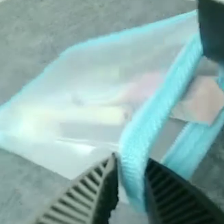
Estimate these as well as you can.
### Is the spot at pixel [66, 18] or is the spot at pixel [174, 2] the farther one from the camera?
spot at pixel [66, 18]

### How far is the spot at pixel [159, 165] away from the spot at pixel [174, 2]? In centimeters, please. Leave out the unit.
24

### Of the spot at pixel [175, 175] and the spot at pixel [33, 180], which one is farther from the camera?
spot at pixel [33, 180]

### From where this photo was taken, how far away is the spot at pixel [142, 195]? In centimeters, please. Leave out the unit.
11

### The spot at pixel [159, 165] — depth? In centimeters, please. Leave out the unit.
11

